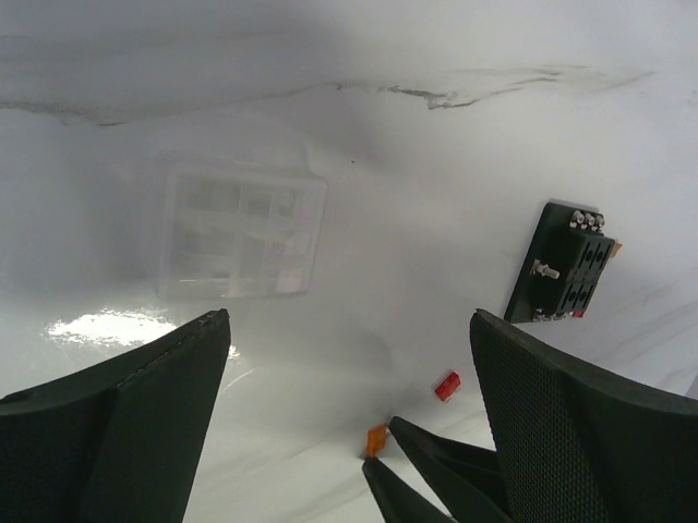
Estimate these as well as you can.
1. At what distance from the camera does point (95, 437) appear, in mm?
Roughly 73 millimetres.
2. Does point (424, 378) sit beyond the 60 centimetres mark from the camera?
No.
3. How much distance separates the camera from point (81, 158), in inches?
Around 5.2 inches.
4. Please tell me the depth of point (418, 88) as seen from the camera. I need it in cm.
The camera is 18.9 centimetres from point (418, 88).
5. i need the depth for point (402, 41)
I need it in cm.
I'd estimate 17.6 centimetres.
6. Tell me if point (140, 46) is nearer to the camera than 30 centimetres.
Yes.
